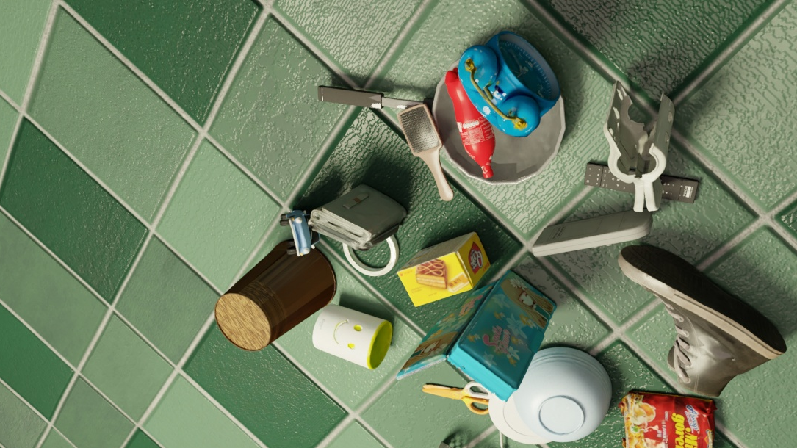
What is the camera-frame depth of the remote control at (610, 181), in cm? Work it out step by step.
Edges: (585, 173), (698, 192)
True size across the line of sight ≈ 14.7 cm
Size in the image = √((698 - 585)² + (192 - 173)²) = 115 px
Focal length ≈ 670 px
Distance from the camera = focal length × true size / size in the image = 670 × 14.7 / 115 = 85.6 cm
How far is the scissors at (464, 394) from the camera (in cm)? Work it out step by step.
Edges: (423, 385), (488, 412)
True size across the line of sight ≈ 11.7 cm
Size in the image = √((488 - 423)² + (412 - 385)²) = 70 px
Distance from the camera = focal length × true size / size in the image = 670 × 11.7 / 70 = 112.0 cm
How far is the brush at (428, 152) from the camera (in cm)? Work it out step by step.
Edges: (410, 107), (447, 201)
True size across the line of sight ≈ 13.6 cm
Size in the image = √((447 - 410)² + (201 - 107)²) = 101 px
Distance from the camera = focal length × true size / size in the image = 670 × 13.6 / 101 = 90.2 cm
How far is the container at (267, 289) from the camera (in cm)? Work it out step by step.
Edges: (229, 341), (323, 253)
True size across the line of sight ≈ 20.5 cm
Size in the image = √((323 - 229)² + (341 - 253)²) = 129 px
Distance from the camera = focal length × true size / size in the image = 670 × 20.5 / 129 = 106.5 cm
